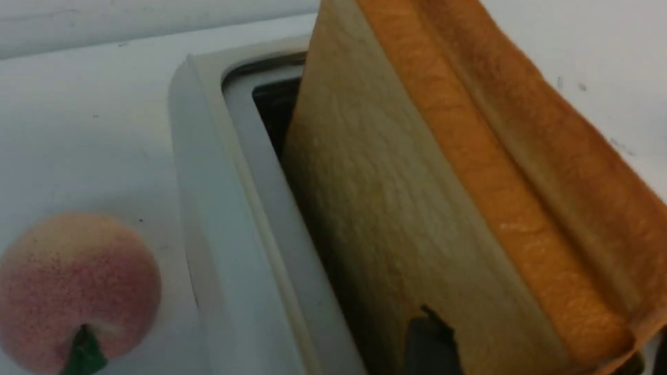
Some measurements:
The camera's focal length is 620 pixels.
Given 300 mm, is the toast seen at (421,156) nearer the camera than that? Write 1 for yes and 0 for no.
1

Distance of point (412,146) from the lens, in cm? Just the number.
14.3

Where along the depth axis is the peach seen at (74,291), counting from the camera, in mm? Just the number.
271

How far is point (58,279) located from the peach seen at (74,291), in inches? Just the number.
0.3

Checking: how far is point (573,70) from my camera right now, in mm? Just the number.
509

